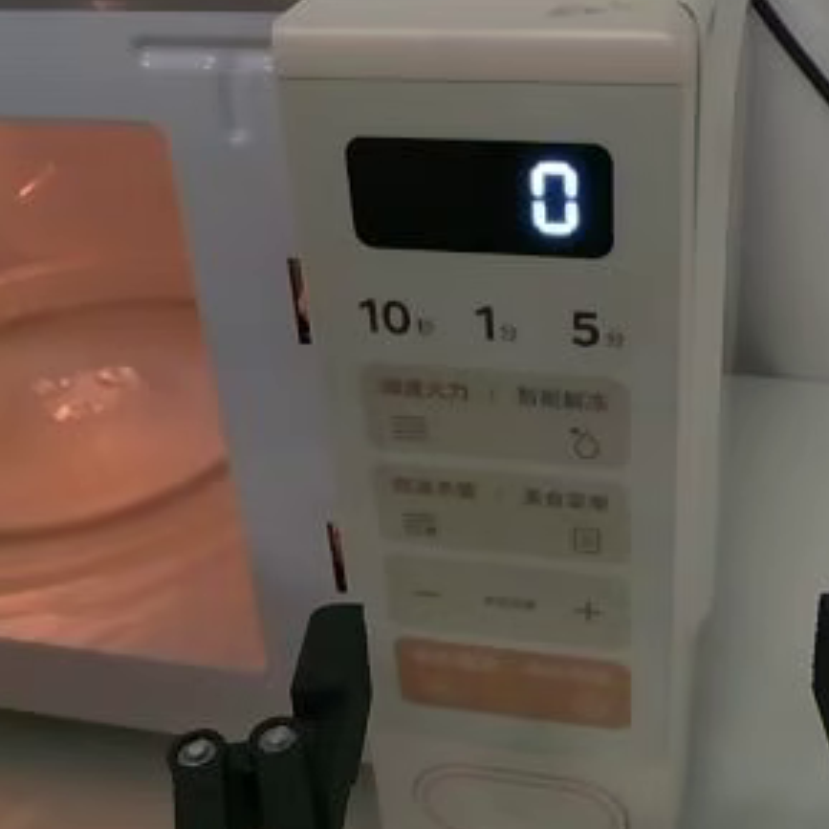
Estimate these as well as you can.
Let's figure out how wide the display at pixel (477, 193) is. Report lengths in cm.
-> 2.3 centimetres
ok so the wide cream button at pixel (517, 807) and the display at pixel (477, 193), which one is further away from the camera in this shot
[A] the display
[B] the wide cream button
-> [B]
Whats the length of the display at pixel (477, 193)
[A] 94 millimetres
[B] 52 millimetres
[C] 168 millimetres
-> [B]
